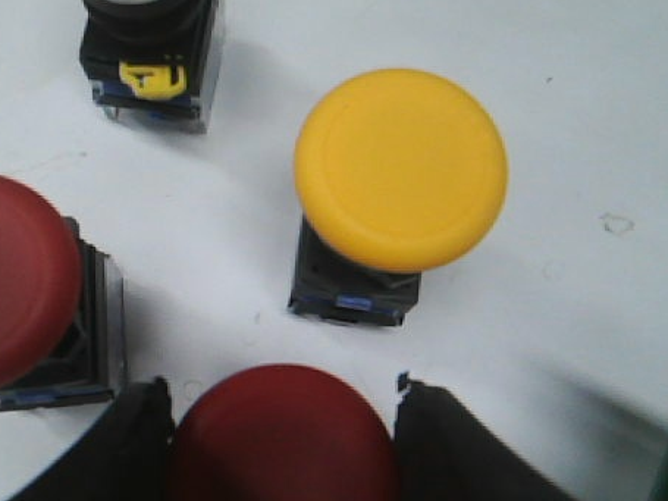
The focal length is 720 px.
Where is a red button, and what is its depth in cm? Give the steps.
Position in the image: (281, 488)
Opposite edges: (166, 492), (397, 492)
Size in the image = 397 - 166 = 231 px
Real size: about 3.7 cm
Depth = focal length * real size / size in the image = 720 * 3.7 / 231 = 11.5 cm
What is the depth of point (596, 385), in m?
0.195
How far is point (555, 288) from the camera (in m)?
0.201
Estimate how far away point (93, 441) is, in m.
0.099
